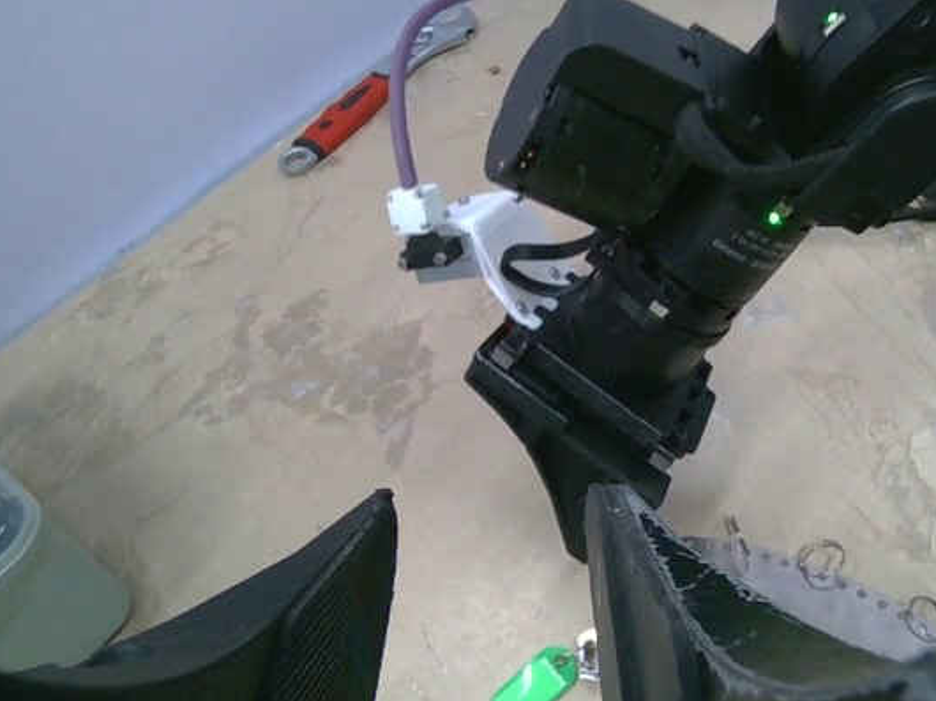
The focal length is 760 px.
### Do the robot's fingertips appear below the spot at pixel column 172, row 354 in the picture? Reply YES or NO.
YES

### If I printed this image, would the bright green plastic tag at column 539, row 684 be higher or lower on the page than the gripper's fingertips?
lower

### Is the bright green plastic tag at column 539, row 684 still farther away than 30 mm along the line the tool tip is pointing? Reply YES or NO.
YES

